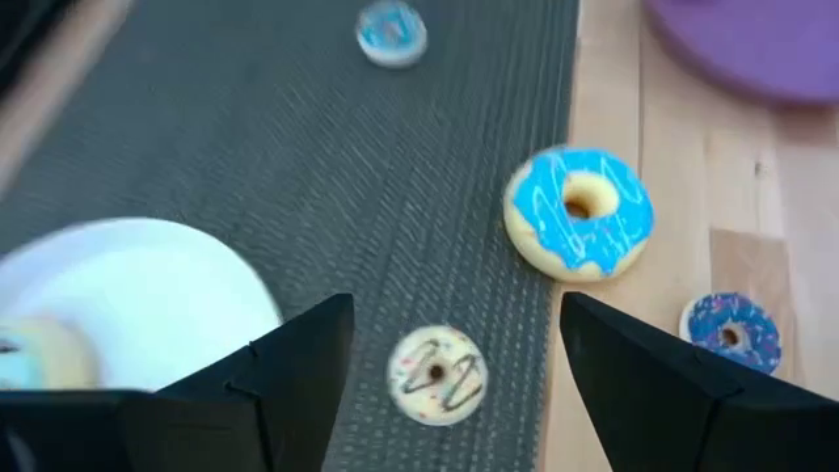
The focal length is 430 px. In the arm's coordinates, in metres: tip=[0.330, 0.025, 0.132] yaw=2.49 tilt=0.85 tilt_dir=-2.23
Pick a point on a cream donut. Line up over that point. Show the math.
Cream donut: pixel (439, 374)
Where the gripper would land: (443, 388)
Gap right in the picture ≈ -0.001 m
Gap up in the picture ≈ 0.007 m
Picture right, in the arm's axes = (cos(yaw), sin(yaw)) = (cos(2.49), sin(2.49)) = (-0.795, 0.606)
Picture up, in the arm's axes = (-sin(yaw), cos(yaw)) = (-0.606, -0.795)
Move = gap right × picture right + gap up × picture up = -0.001 × (-0.795, 0.606) + 0.007 × (-0.606, -0.795) = (-0.003, -0.006) m
New position = tip + move = (0.330, 0.025) + (-0.003, -0.006) = (0.327, 0.019) m
Length of the move = √((-0.003)² + (-0.006)²) = 0.007 m
Already lined up (within 0.02 m)? 0.007 < 0.02, so yes
